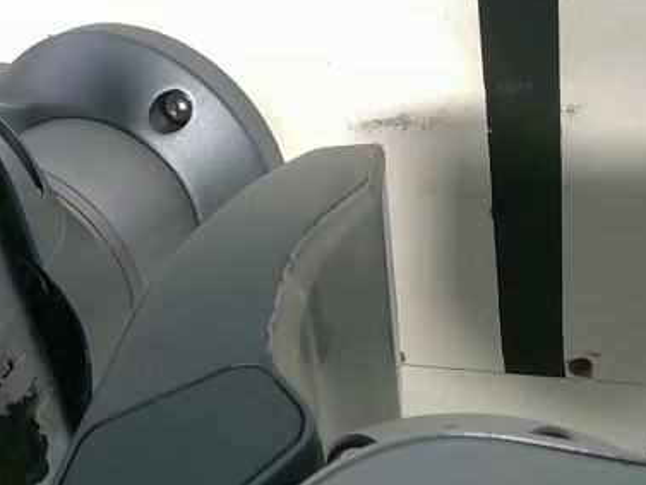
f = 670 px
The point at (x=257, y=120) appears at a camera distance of 8.0 inches.
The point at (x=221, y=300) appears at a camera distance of 3.4 inches.
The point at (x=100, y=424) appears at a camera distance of 2.9 inches.
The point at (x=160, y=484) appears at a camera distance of 2.7 inches.
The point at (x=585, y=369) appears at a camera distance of 8.5 inches.
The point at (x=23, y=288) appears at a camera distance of 5.8 inches.
